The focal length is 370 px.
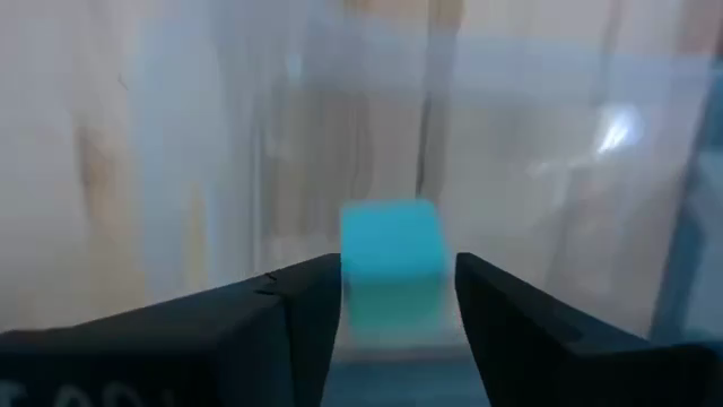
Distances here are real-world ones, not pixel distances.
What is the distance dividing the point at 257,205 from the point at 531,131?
5.25 inches

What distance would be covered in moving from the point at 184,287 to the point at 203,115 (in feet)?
0.253

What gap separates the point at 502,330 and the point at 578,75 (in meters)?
0.153

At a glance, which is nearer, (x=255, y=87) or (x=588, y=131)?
(x=255, y=87)

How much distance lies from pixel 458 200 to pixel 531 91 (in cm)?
6.2

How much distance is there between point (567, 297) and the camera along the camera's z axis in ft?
0.666

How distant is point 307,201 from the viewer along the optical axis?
0.166 metres

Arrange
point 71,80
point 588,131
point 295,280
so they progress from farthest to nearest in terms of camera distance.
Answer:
point 588,131 → point 71,80 → point 295,280

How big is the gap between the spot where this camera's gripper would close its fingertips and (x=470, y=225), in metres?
0.084

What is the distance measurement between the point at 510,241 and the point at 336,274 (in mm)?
125

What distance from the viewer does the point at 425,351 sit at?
0.183m

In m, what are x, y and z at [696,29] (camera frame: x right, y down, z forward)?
(0.164, -0.088, 0.180)

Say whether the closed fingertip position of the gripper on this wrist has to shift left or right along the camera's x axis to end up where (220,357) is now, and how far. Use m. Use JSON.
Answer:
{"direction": "left", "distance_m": 0.025}

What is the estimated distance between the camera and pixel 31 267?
0.153 meters

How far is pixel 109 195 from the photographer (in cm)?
15.2

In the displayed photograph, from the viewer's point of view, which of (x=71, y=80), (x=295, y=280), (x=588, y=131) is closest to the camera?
(x=295, y=280)

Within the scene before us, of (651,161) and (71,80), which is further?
(651,161)

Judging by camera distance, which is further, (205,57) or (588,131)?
(588,131)

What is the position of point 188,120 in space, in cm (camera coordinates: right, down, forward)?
(-7.4, -3.6, 15.1)

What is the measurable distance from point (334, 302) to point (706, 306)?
0.846 feet

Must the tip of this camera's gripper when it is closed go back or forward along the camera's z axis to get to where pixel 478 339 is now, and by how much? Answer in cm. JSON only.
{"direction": "back", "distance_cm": 2.1}

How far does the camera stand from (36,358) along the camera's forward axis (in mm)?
36

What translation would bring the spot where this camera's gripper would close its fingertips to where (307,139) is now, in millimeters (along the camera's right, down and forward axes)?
(-35, -49, 50)

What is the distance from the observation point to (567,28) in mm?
170

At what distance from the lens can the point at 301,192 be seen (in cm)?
16.4

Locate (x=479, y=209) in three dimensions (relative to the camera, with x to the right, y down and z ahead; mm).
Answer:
(56, 1, 181)

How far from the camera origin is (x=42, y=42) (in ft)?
0.450
